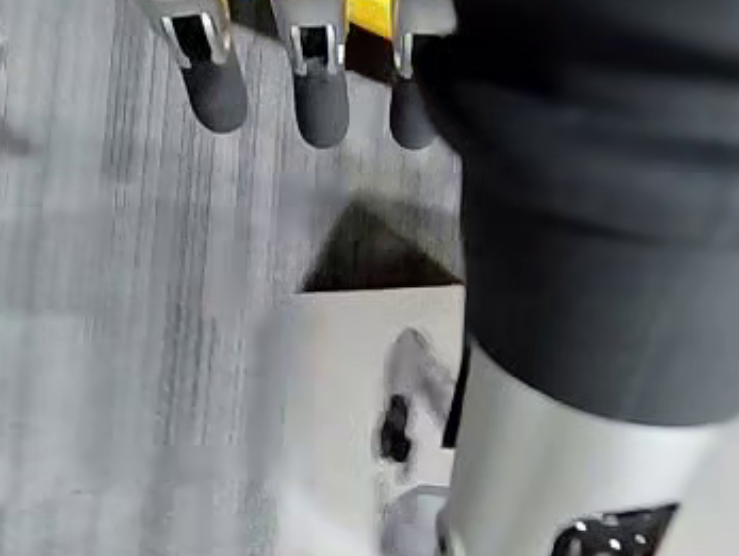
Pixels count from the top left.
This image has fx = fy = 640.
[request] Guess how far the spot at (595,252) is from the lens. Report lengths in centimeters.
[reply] 5.1 cm.
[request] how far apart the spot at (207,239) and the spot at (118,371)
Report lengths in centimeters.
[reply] 15.6 cm.
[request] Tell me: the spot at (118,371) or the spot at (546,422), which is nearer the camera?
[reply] The spot at (546,422).
